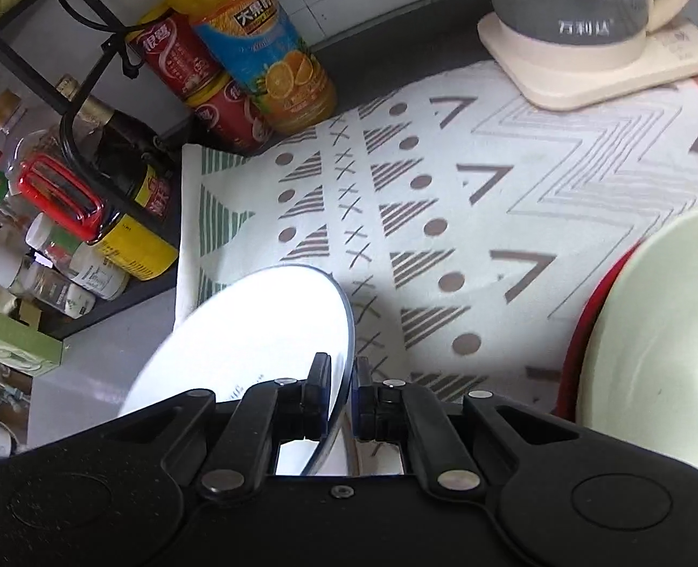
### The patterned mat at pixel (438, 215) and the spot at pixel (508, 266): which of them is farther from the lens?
The patterned mat at pixel (438, 215) is more distant.

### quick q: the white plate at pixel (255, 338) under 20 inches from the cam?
Yes

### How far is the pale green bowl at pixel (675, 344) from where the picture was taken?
Depth: 5.6 inches.

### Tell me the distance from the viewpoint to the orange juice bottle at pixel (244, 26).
10.6 inches or so.

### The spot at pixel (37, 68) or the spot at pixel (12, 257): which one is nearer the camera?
Looks like the spot at pixel (37, 68).

